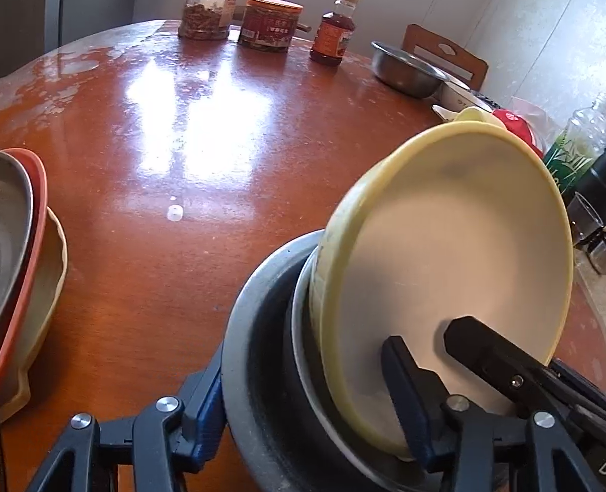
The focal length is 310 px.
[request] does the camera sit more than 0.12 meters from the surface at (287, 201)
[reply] Yes.
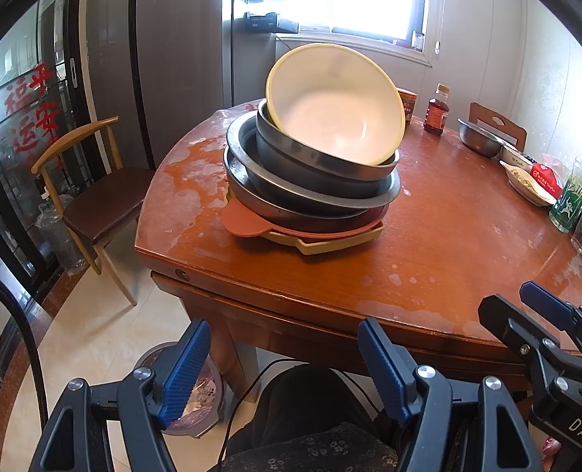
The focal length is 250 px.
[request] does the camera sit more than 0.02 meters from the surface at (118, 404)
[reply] Yes.
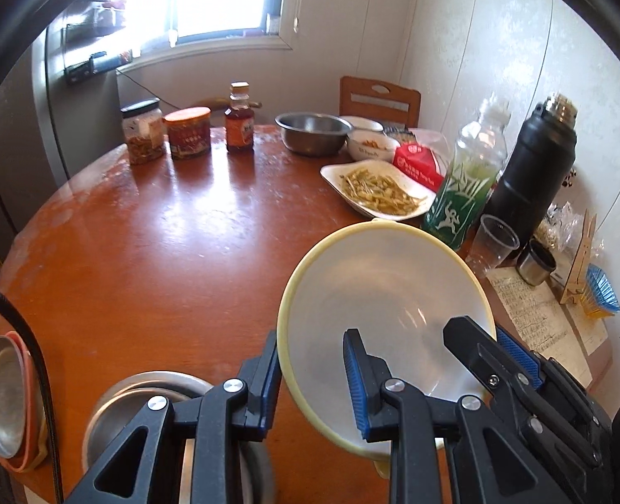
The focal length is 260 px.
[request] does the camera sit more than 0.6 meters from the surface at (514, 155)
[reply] No.
